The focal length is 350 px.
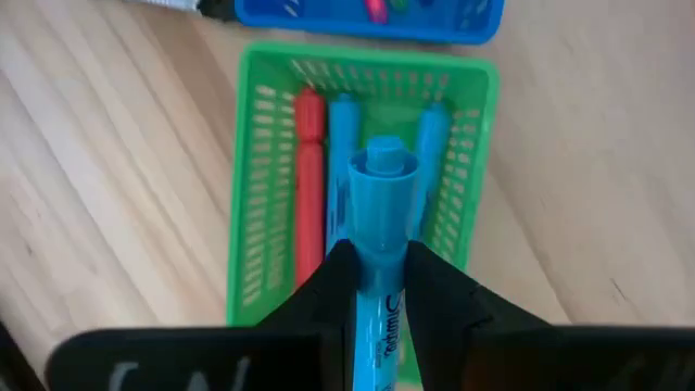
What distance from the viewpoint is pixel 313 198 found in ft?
0.67

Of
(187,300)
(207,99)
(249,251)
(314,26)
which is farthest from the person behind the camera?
(187,300)

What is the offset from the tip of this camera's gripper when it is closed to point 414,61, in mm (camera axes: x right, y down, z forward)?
(17, -78, 40)

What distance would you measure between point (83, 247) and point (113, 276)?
0.106ft

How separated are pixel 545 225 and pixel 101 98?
301 mm

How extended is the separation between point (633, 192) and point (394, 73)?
15.1 cm

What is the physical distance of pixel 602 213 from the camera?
0.20m

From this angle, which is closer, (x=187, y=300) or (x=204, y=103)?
(x=204, y=103)

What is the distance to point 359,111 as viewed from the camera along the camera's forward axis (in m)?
0.20

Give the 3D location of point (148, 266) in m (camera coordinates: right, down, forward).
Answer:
(-0.148, 0.050, 0.255)

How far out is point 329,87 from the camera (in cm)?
19.6

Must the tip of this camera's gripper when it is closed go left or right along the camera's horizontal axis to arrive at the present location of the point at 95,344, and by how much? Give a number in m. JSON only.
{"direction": "left", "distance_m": 0.036}

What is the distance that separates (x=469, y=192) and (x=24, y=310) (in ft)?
1.16

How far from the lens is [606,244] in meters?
0.20

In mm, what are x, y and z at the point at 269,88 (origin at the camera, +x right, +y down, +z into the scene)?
(-41, -56, 178)

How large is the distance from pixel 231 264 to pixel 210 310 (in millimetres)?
97

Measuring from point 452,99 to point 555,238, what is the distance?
103 mm

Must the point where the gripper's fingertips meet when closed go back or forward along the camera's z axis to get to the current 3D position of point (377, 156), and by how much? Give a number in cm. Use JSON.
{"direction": "back", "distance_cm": 2.5}

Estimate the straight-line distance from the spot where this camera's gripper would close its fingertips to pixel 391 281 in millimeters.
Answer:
13

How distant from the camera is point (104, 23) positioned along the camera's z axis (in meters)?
0.23

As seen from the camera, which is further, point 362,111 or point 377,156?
point 362,111

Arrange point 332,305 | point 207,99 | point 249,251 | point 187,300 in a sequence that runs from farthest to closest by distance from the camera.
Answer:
point 187,300 → point 207,99 → point 249,251 → point 332,305

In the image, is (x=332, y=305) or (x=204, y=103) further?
(x=204, y=103)

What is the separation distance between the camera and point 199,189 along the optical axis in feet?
0.78

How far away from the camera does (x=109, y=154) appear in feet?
0.81

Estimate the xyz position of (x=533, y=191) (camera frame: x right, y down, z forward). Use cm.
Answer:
(10.6, -0.4, 20.2)

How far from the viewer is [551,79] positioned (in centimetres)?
19.2
